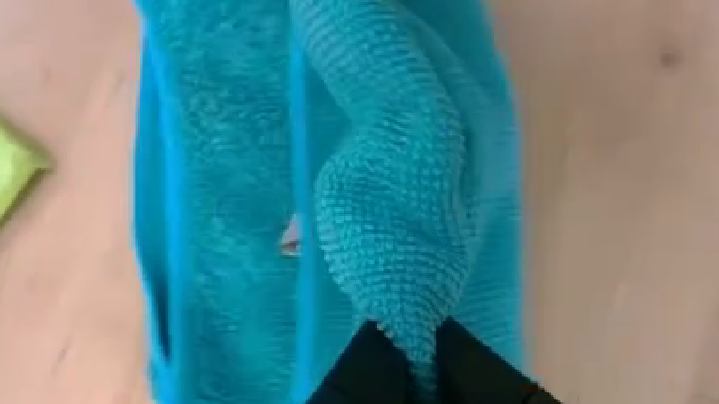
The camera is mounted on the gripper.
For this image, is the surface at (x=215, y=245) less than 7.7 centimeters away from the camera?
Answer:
No.
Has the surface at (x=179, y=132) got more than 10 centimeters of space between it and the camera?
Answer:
Yes.
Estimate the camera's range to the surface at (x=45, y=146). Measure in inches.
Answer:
6.9 inches.
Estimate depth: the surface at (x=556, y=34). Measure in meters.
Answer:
0.161 meters.
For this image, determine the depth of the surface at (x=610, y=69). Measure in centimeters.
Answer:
15.8 centimeters.
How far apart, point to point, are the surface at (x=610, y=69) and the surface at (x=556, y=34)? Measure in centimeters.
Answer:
1.7 centimeters.
